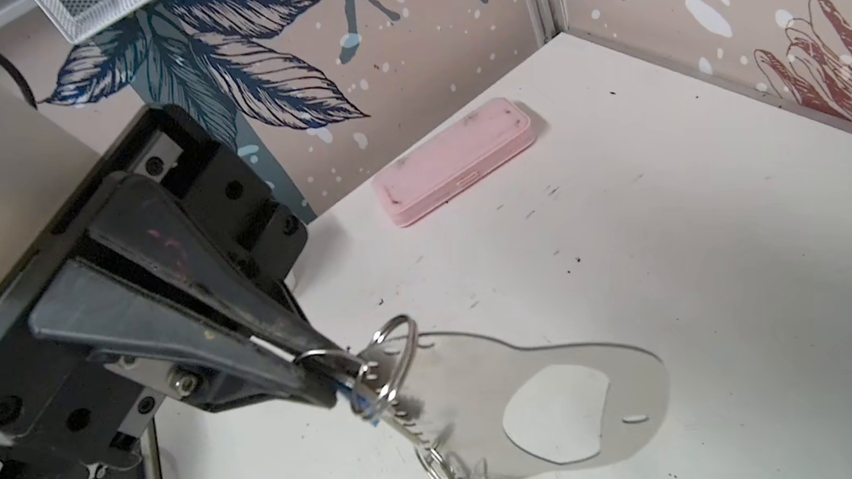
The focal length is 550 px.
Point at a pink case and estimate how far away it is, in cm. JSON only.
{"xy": [491, 134], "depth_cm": 66.4}
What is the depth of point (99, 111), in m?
0.622
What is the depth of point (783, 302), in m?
0.430
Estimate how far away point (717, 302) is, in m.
0.450
